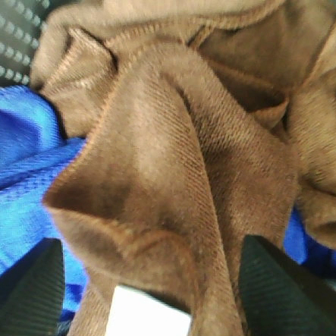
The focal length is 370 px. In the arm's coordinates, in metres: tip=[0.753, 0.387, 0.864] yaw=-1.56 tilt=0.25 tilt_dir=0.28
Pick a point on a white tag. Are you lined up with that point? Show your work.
White tag: at (145, 330)
Going straight down, the gripper lands at: (150, 262)
Offset right in the image ≈ -0.002 m
Offset up in the image ≈ -0.027 m
Image right, in the arm's axes = (cos(yaw), sin(yaw)) = (cos(-1.56), sin(-1.56)) = (0.011, -1.000)
Image up, in the arm's axes = (-sin(yaw), cos(yaw)) = (1.000, 0.011)
Move = offset right × image right + offset up × image up = -0.002 × (0.011, -1.000) + (-0.027) × (1.000, 0.011) = (-0.027, 0.002) m
Goal = tip + move = (0.753, 0.387) + (-0.027, 0.002) = (0.726, 0.389) m
Distance to move = √((-0.027)² + 0.002²) = 0.027 m
Lined up (within 0.02 m)? 0.027 ≥ 0.02, so no
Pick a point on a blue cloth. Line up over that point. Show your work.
Blue cloth: at (1, 205)
Going straight down, the gripper lands at: (150, 262)
Offset right in the image ≈ -0.067 m
Offset up in the image ≈ 0.008 m
Image right, in the arm's axes = (cos(yaw), sin(yaw)) = (cos(-1.56), sin(-1.56)) = (0.011, -1.000)
Image up, in the arm's axes = (-sin(yaw), cos(yaw)) = (1.000, 0.011)
Move = offset right × image right + offset up × image up = -0.067 × (0.011, -1.000) + 0.008 × (1.000, 0.011) = (0.007, 0.067) m
Goal = tip + move = (0.753, 0.387) + (0.007, 0.067) = (0.760, 0.454) m
Distance to move = √(0.007² + 0.067²) = 0.067 m
Already lined up (within 0.02 m)? 0.067 ≥ 0.02, so no
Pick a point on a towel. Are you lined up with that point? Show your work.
Towel: at (197, 152)
Going straight down, the gripper lands at: (150, 262)
Offset right in the image ≈ 0.016 m
Offset up in the image ≈ 0.034 m
Image right, in the arm's axes = (cos(yaw), sin(yaw)) = (cos(-1.56), sin(-1.56)) = (0.011, -1.000)
Image up, in the arm's axes = (-sin(yaw), cos(yaw)) = (1.000, 0.011)
Move = offset right × image right + offset up × image up = 0.016 × (0.011, -1.000) + 0.034 × (1.000, 0.011) = (0.034, -0.016) m
Goal = tip + move = (0.753, 0.387) + (0.034, -0.016) = (0.787, 0.371) m
Distance to move = √(0.034² + (-0.016)²) = 0.038 m
Lined up (within 0.02 m)? 0.038 ≥ 0.02, so no
